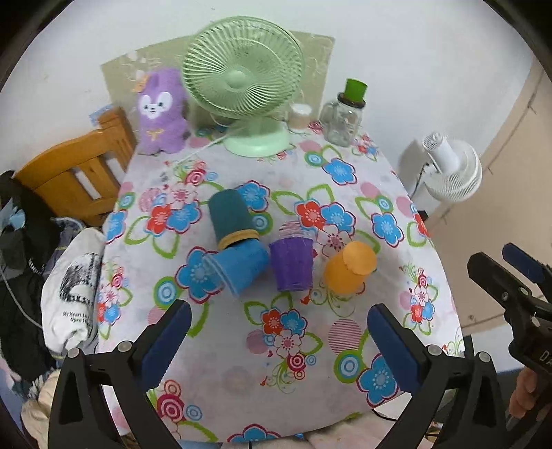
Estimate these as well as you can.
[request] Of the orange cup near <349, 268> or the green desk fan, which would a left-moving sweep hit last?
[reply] The green desk fan
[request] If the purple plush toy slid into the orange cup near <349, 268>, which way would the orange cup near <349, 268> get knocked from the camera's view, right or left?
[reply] Right
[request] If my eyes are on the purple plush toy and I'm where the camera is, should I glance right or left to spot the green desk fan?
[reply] Right
